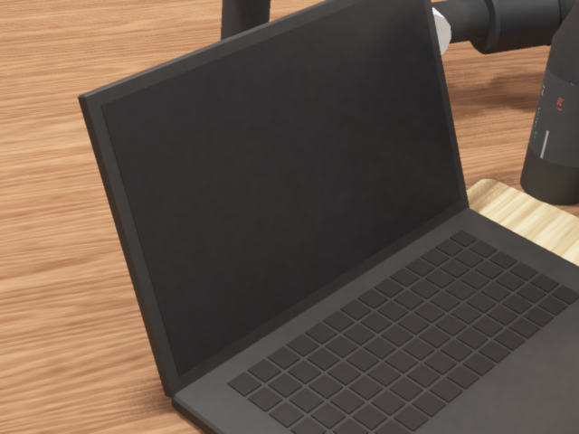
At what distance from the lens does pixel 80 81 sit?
3.555ft

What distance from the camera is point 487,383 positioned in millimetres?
759

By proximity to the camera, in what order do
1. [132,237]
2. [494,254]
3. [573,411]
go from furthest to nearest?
[494,254] > [573,411] > [132,237]

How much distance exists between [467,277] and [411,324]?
0.250ft

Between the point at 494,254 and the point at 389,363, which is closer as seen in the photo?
the point at 389,363

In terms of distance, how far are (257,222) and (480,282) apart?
0.190 meters

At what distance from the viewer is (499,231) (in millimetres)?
909

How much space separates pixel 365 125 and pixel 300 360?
18.8 centimetres

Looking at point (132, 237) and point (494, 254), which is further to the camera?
point (494, 254)

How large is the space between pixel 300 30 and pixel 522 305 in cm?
25.9

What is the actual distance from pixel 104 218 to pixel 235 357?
20.3cm

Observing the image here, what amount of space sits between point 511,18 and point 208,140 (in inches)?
16.22

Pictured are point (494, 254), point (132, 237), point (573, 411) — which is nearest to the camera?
point (132, 237)

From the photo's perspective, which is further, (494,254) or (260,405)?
(494,254)

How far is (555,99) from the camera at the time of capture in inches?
36.27

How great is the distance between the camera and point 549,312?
82.8 cm

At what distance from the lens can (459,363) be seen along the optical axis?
774 millimetres

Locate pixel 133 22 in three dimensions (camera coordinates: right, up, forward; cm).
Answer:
(-16.6, 20.7, 119.9)

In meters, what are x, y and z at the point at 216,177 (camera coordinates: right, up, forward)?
(-0.048, 0.026, 0.740)

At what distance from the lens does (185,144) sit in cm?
71.9

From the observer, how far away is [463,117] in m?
1.085

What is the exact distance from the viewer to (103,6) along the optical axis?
1225mm

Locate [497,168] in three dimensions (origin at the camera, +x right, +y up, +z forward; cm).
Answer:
(18.6, 4.3, 101.2)
